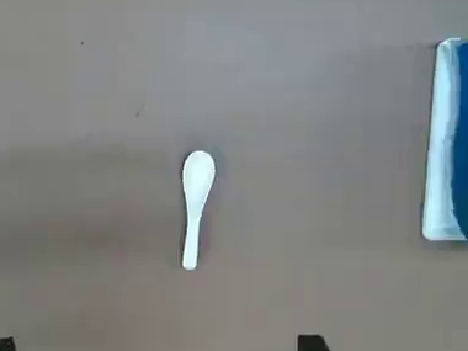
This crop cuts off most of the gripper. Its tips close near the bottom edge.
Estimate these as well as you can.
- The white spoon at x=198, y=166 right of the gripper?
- yes
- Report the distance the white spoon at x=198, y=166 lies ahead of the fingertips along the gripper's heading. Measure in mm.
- Something like 390 millimetres.
